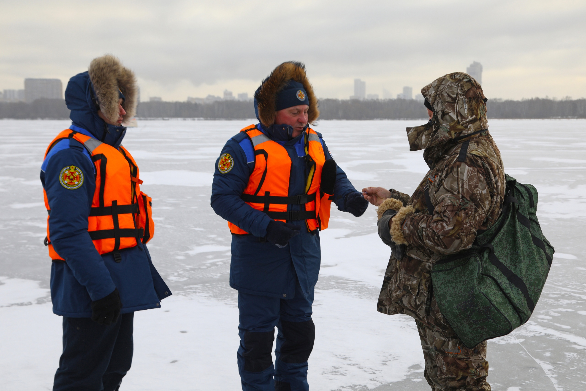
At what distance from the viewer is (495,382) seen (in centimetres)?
244

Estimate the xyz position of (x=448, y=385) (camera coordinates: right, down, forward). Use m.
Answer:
(0.59, 0.71, 1.74)

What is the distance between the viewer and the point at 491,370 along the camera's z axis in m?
2.56

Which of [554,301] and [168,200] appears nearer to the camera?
[554,301]

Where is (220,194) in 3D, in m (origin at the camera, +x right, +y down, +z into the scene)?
(-0.32, 0.00, 2.06)

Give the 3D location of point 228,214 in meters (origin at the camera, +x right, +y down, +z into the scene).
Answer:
(-0.28, 0.08, 2.03)

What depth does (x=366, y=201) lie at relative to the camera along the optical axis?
7.60ft

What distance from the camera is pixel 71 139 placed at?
175 centimetres

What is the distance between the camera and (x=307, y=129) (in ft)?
7.54

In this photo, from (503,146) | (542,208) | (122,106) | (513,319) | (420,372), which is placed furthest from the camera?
(503,146)

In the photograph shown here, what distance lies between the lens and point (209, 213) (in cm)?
638

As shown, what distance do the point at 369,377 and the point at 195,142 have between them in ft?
58.7

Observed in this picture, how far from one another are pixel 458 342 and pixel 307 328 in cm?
74

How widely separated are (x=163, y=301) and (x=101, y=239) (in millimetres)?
1884

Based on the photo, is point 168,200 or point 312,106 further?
point 168,200

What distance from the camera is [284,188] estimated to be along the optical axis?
2.12 metres

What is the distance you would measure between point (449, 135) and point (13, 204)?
7080 mm

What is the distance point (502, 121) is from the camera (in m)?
52.6

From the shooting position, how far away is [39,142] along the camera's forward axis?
1945 cm

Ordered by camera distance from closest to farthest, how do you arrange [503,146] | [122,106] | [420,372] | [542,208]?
[122,106] < [420,372] < [542,208] < [503,146]

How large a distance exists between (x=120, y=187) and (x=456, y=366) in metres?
1.46

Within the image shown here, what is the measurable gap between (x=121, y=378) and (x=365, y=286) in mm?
2307

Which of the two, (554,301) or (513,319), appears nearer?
(513,319)
